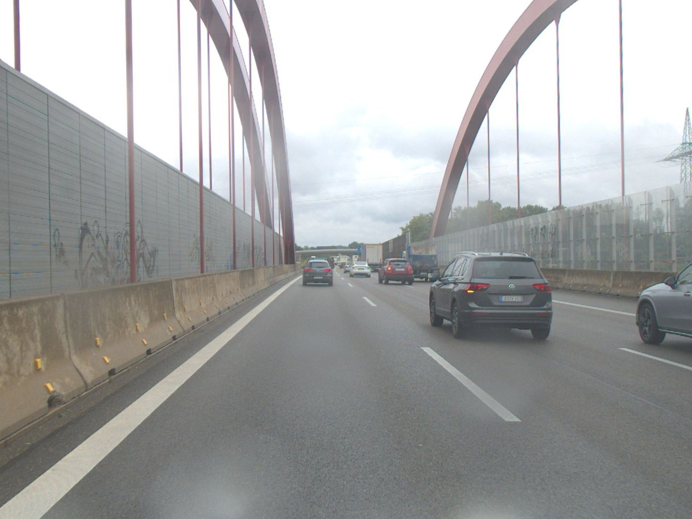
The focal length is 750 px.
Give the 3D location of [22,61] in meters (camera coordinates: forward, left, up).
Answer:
(16.89, 7.33, 4.27)

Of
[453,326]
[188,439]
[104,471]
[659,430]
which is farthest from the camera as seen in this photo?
[453,326]

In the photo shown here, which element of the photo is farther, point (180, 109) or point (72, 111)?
point (180, 109)

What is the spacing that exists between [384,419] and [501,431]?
3.62 feet

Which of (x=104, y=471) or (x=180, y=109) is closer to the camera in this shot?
(x=104, y=471)

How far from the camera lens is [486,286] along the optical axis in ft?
42.6

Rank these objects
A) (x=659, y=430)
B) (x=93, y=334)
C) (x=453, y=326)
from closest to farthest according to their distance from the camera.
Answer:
(x=659, y=430)
(x=93, y=334)
(x=453, y=326)

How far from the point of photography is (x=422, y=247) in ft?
185

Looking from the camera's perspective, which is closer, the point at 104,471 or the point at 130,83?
the point at 104,471

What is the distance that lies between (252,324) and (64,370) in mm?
9785

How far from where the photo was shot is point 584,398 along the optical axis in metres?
8.43

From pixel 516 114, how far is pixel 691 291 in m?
46.3

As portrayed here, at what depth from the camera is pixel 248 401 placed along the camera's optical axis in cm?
794

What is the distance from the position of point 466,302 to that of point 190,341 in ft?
16.8

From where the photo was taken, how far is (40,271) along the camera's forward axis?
1445 centimetres

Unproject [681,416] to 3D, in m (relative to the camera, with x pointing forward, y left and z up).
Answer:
(7.49, -3.31, -1.47)

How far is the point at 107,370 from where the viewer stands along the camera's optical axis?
8.75m

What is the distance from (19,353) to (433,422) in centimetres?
377

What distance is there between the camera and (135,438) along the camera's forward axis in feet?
21.3

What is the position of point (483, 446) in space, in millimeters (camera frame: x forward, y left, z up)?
(6196, -1128, -1456)

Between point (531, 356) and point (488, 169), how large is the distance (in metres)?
56.7

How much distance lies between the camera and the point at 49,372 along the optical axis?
7175 mm

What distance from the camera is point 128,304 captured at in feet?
34.4
